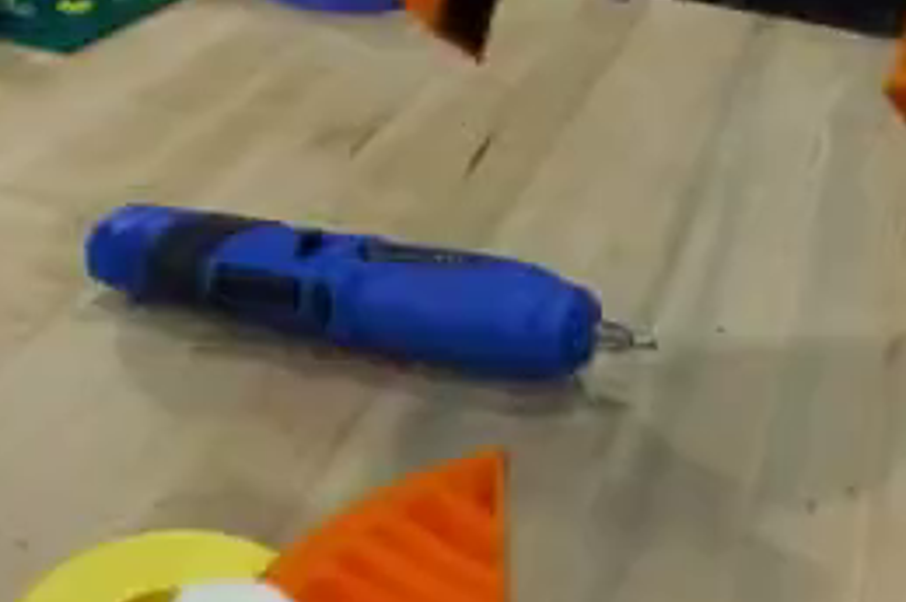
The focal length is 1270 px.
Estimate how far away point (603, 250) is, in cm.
60.1
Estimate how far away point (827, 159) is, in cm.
71.7
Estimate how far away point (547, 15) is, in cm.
87.1
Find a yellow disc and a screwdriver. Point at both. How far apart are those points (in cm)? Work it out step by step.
Yellow disc: pixel (103, 596), depth ≈ 36.7 cm
Screwdriver: pixel (453, 309), depth ≈ 48.4 cm
Difference in the image plane ≈ 13.4 cm
Depth difference = 48.4 − 36.7 = 11.7 cm
Straight-line distance = √(difference in the image plane² + depth difference²) = √(13.4² + 11.7²) = 17.8 cm
